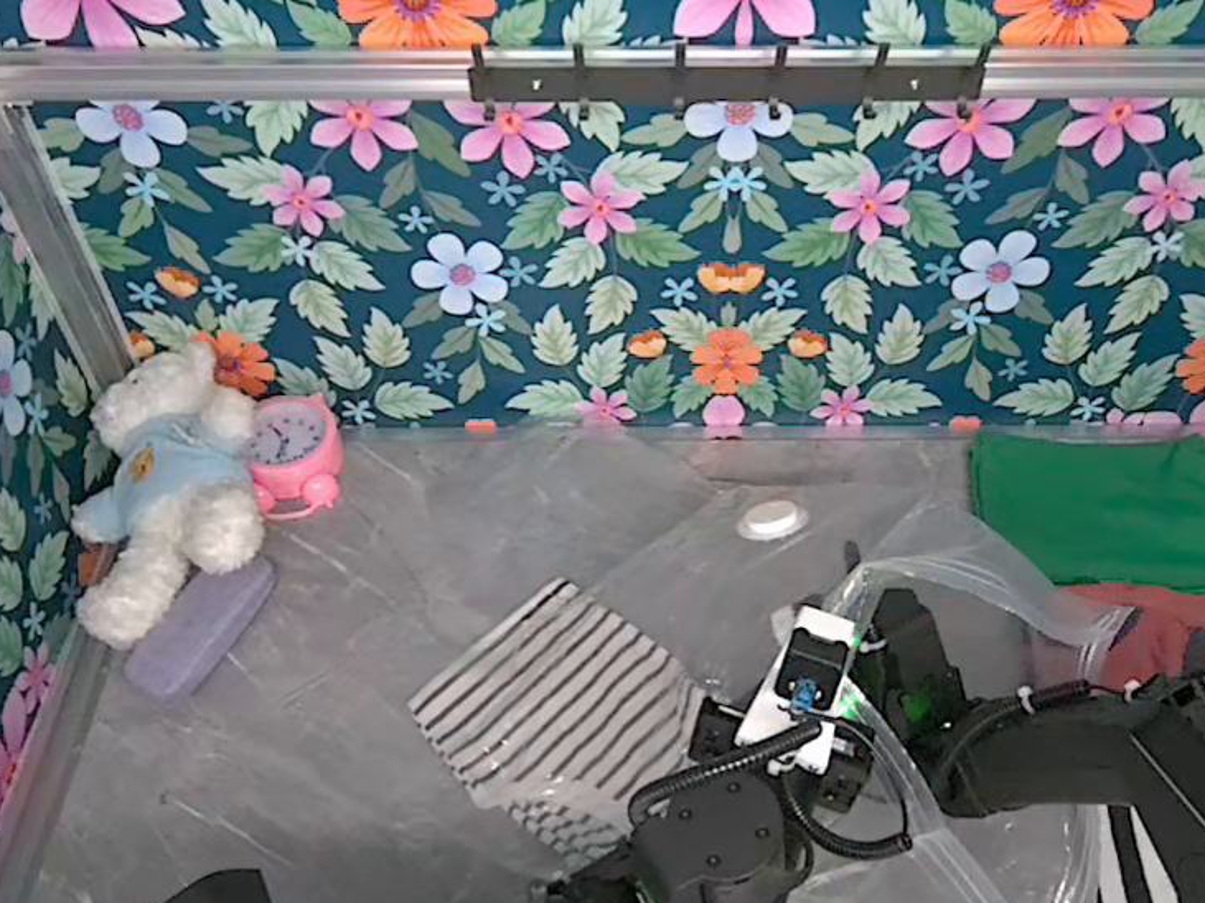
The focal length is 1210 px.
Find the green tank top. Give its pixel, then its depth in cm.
(1105, 511), 115.8 cm
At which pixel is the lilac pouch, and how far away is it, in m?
(208, 613), 1.045 m
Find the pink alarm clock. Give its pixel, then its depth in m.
(297, 445), 1.188 m
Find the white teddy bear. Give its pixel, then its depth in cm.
(178, 491), 107.8 cm
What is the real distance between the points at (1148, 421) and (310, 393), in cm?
86.0
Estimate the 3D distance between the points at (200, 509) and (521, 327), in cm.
34.7
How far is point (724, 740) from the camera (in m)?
0.694
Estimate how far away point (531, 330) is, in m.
1.169
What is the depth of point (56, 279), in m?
1.076
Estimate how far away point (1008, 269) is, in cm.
112.3
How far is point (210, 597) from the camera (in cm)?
105.8
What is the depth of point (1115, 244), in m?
1.095
